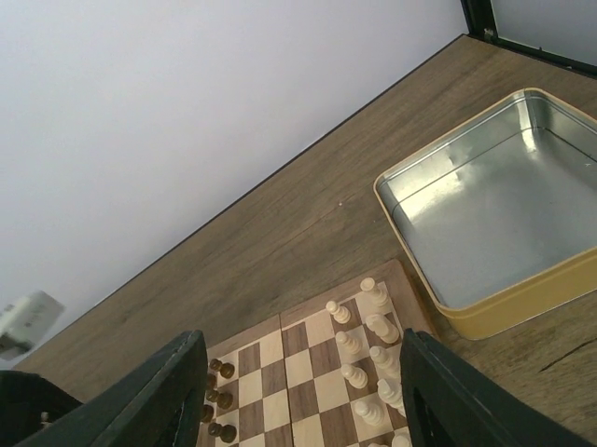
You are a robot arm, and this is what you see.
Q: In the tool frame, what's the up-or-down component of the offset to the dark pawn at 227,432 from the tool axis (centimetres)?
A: down by 25.1 cm
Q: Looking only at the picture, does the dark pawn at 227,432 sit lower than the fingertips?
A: yes
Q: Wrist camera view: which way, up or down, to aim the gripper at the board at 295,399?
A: down
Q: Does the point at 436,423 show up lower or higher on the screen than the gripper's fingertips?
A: lower
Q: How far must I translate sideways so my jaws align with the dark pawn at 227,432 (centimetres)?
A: left by 6.9 cm
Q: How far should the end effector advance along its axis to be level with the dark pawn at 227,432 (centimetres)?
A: ~15.1 cm
